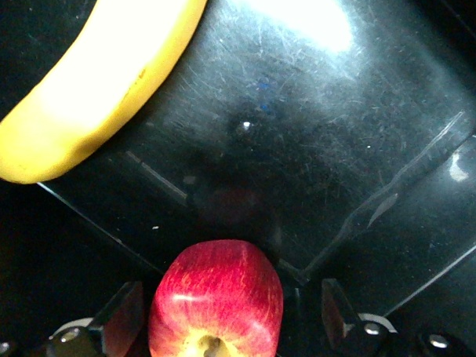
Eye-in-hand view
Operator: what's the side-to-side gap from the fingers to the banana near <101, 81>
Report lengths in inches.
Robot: 2.1 inches left
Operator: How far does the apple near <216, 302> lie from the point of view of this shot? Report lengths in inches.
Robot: 5.4 inches
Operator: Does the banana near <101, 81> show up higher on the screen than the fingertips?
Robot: yes
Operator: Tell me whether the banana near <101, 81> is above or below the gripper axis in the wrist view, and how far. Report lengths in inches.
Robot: 4.1 inches up
